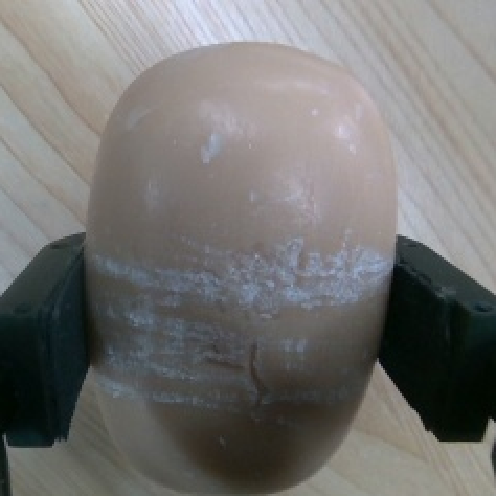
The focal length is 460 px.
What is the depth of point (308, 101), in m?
0.06
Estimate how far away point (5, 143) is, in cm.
12.6
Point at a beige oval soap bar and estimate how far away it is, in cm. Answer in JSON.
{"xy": [239, 241], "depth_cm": 6.2}
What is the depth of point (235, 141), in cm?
6.0
